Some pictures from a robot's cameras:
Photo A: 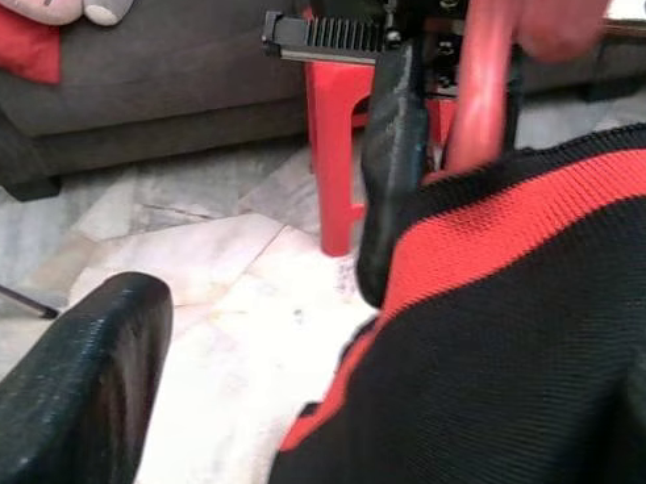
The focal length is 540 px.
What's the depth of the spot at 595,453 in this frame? ~0.065 metres
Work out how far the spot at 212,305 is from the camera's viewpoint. ~1.110 metres
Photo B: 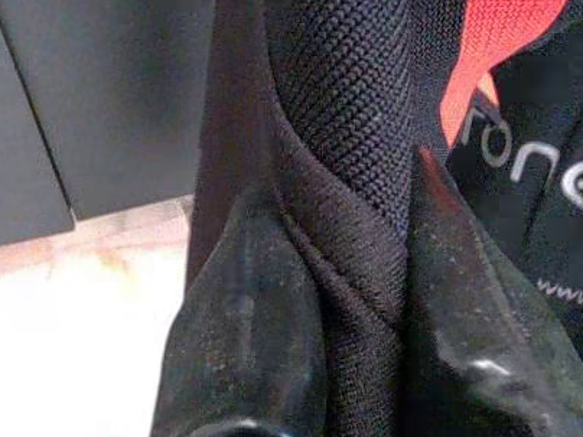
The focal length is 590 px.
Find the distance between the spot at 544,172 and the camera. ~0.282 metres
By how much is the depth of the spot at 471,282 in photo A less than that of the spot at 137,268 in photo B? 0.842 metres
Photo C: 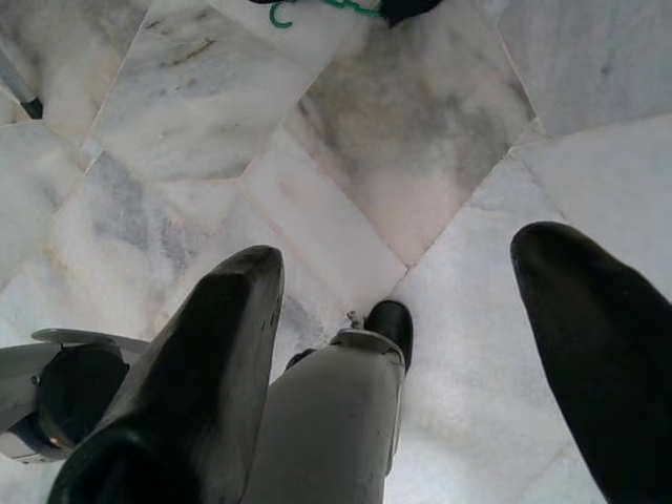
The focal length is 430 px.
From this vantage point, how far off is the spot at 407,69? ~0.662 metres
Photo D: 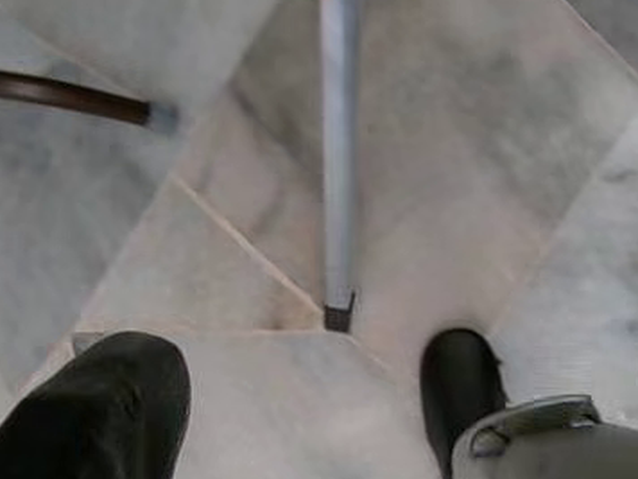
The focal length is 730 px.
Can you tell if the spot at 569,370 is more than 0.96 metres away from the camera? No
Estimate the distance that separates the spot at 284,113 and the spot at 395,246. ~0.152 metres
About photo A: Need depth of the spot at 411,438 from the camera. ~0.073 metres
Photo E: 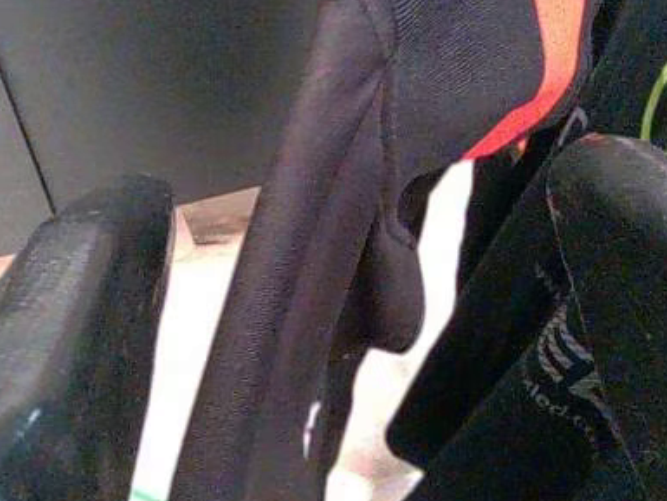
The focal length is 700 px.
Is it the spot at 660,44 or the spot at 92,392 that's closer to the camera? The spot at 92,392
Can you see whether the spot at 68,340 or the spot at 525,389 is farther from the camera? The spot at 525,389
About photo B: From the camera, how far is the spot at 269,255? ~0.063 metres
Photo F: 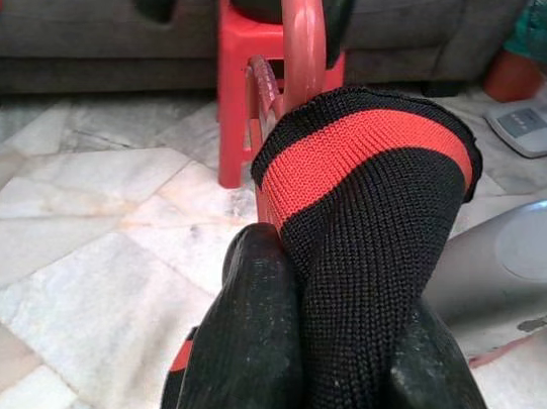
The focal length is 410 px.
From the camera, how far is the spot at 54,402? ~0.793 metres
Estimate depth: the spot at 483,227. ~0.321 metres
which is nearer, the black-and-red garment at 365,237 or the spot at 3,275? The black-and-red garment at 365,237
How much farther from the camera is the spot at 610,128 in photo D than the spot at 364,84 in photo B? 0.552 metres
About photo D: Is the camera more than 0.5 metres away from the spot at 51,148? Yes
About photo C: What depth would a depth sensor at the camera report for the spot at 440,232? ~0.638 metres
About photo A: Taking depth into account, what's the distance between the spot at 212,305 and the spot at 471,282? ~1.069 metres
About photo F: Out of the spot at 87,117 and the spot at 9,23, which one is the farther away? The spot at 87,117
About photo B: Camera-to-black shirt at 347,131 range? ~0.066 metres
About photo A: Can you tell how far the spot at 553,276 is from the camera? ~0.070 metres
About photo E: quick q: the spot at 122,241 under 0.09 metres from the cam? Yes
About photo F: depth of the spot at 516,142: ~1.308 metres
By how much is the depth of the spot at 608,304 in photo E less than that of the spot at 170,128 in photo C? 0.646 metres
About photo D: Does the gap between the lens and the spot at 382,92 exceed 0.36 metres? Yes
